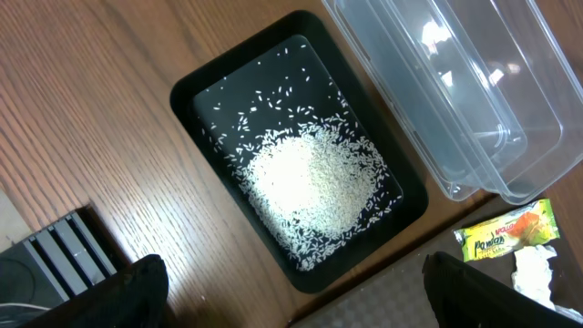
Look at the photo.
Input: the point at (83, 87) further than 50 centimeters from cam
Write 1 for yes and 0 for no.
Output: 0
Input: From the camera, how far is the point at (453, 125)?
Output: I'd estimate 29.5 centimeters.
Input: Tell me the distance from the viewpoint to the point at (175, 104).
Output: Close to 32.8 centimeters.
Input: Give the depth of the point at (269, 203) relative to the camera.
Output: I'd say 35.1 centimeters.
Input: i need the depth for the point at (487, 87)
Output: Close to 38.3 centimeters.
